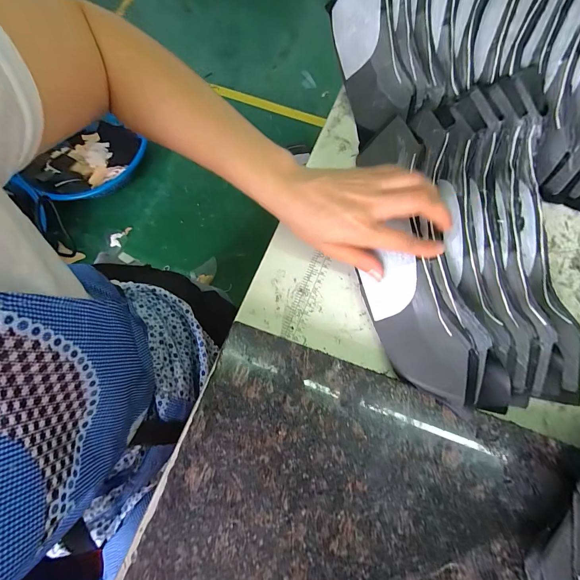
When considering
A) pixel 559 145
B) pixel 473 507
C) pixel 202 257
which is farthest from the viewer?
pixel 202 257

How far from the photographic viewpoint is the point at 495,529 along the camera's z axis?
25.5cm

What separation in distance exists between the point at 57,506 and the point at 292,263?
0.903 feet

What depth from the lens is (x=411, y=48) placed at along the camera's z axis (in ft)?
1.164

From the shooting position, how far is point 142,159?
1215mm

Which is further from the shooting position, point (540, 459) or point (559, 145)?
point (559, 145)

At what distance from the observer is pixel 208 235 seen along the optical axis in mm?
1206

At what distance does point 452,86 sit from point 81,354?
0.474 meters

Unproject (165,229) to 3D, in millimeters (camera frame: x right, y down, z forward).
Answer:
(-510, -248, 1218)

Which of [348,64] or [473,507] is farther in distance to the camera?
[348,64]

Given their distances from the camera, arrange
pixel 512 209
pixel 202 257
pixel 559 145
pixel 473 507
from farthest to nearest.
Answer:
pixel 202 257 → pixel 559 145 → pixel 512 209 → pixel 473 507

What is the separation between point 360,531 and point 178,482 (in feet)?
0.534

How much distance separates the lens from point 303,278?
33.9cm

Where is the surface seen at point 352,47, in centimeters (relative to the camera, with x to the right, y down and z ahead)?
(7.7, -30.0, 36.7)

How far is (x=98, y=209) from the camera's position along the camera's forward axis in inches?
47.96

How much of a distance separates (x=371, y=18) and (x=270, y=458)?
0.489 metres

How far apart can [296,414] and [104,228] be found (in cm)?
124.9

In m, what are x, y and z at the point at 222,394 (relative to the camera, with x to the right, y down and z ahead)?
(-0.065, 0.100, 0.284)

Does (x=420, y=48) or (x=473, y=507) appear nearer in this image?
(x=473, y=507)

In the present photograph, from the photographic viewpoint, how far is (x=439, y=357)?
278 mm

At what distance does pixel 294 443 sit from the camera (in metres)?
0.272

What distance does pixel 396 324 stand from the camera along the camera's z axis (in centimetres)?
30.3

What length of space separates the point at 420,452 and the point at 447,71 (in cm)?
42.5
